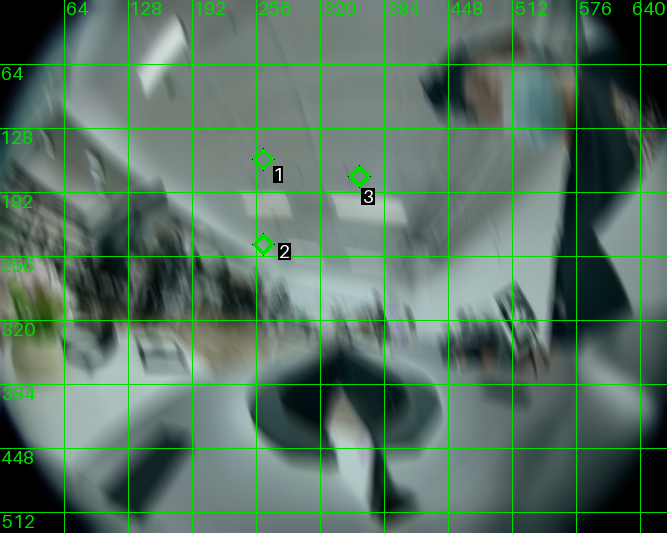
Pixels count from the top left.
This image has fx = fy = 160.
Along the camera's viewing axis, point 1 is 2.9 m out.
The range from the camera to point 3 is 2.9 m.
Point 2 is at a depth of 5.7 m.
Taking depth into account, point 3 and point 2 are 4.4 m apart.
